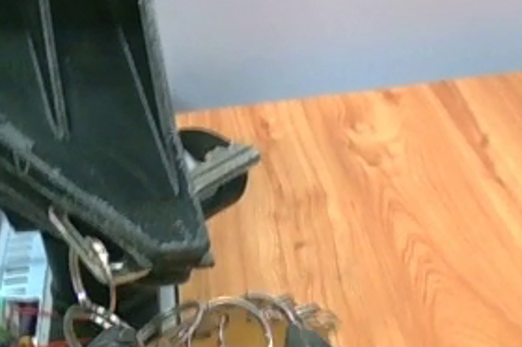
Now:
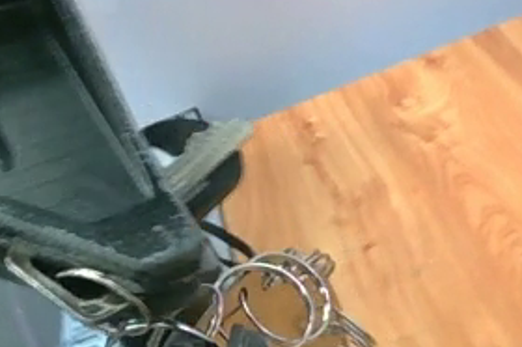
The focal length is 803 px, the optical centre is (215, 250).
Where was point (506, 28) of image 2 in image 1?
[461, 84]
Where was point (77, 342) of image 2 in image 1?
[7, 270]
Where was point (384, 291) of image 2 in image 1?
[307, 287]
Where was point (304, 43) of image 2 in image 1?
[278, 51]
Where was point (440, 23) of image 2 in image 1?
[404, 65]
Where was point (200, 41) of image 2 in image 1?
[183, 23]
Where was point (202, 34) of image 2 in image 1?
[186, 16]
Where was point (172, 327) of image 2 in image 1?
moved
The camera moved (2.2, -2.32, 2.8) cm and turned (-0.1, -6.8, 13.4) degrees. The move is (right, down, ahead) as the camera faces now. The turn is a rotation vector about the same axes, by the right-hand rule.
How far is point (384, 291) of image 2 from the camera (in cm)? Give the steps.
Same point in image 1: (307, 287)
Lens distortion: small
Without the rotation = (307, 287) rotated by (0.1, 6.8, -13.4) degrees = (411, 252)
Shift in y = 252 - 291 = -39 px
Pixels from centre = 252 - 250 = 2 px
Depth = (focal length * move down - pixels from centre * move ahead) / shift = (803 * (-2.32) - 2 * 2.8) / (-39) = (-1862.96 - 5.6) / (-39) = -1868.56 / (-39) = 47.9 cm
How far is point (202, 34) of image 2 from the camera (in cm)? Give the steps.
Same point in image 1: (186, 16)
Lens distortion: small
Without the rotation = (186, 16) rotated by (0.1, 6.8, -13.4) degrees = (227, 17)
Shift in x = 227 - 202 = 25 px
Pixels from centre = 227 - 215 = 12 px
Depth = (focal length * move right - pixels from centre * move ahead) / shift = (803 * 2.2 - 12 * 2.8) / 25 = (1766.6 - 33.6) / 25 = 1733 / 25 = 69.3 cm
